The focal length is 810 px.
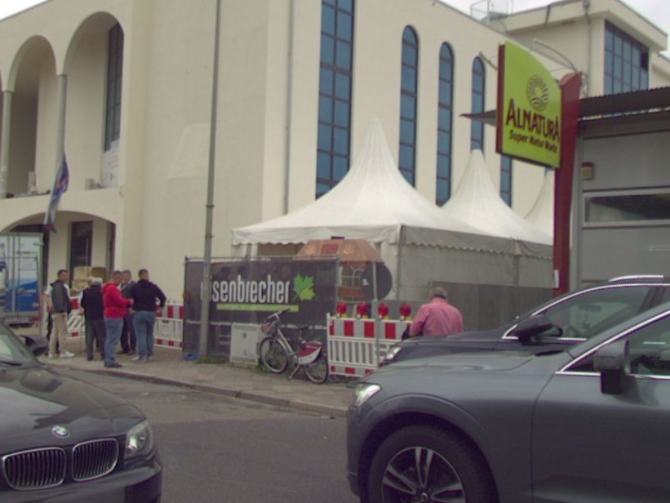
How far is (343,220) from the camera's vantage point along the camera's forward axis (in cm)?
1857

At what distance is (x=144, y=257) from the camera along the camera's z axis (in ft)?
85.2

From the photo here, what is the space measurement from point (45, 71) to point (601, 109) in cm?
2466

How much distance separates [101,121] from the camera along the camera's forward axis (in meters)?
30.4

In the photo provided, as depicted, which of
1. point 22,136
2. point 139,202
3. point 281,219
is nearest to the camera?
point 281,219

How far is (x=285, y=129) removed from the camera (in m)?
23.5

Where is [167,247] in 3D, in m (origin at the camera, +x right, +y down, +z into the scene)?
(-5.07, -0.14, 24.10)

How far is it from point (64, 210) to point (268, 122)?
9.58 metres

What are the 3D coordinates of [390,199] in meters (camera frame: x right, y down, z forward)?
(1.25, -1.17, 19.39)

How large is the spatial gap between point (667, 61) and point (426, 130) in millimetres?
27204

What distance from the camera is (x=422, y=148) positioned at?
29.2 meters

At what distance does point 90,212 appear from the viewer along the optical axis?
27245 mm

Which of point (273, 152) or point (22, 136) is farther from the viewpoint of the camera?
point (22, 136)

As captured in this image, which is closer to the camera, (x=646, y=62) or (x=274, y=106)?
(x=274, y=106)

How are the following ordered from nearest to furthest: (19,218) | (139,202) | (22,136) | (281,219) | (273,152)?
(281,219)
(273,152)
(139,202)
(19,218)
(22,136)

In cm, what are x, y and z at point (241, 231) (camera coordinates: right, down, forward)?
(-235, -48, 2013)

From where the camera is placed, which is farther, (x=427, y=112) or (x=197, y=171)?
(x=427, y=112)

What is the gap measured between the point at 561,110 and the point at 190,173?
12.3 metres

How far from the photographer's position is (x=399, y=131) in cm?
2818

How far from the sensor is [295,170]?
2389cm

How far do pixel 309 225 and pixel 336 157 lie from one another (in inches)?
275

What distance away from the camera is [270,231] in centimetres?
1952

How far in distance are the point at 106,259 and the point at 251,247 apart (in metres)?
11.3
